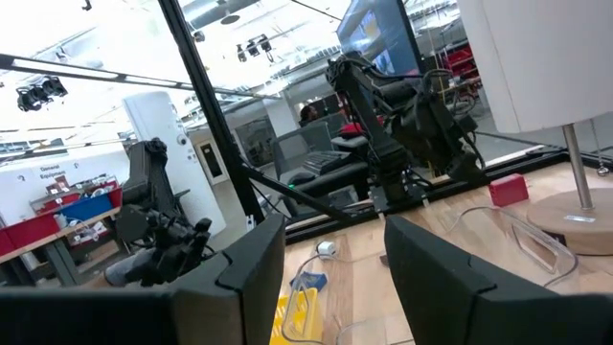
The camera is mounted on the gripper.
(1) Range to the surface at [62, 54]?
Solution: 3.57m
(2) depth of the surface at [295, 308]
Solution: 0.36m
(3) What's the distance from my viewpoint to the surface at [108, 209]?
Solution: 3.29m
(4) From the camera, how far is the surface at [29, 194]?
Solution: 3.66m
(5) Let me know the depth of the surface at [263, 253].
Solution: 0.07m
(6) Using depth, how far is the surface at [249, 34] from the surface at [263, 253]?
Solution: 5.42m
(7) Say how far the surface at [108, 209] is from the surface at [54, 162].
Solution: 1.40m
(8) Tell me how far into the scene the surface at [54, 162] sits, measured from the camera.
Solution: 3.94m
